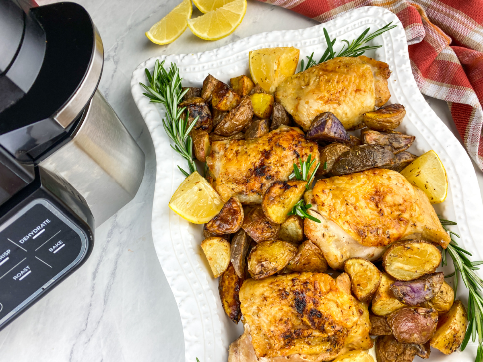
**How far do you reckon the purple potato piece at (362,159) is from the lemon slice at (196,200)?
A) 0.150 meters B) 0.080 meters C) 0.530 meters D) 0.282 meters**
A

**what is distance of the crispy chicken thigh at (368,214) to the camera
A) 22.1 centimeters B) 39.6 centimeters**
B

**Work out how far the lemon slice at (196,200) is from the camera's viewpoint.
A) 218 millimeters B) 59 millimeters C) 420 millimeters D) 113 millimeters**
C

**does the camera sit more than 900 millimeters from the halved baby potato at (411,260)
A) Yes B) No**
B

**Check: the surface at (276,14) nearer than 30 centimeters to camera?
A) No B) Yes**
A

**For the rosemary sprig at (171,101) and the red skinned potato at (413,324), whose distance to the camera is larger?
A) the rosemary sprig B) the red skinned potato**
A

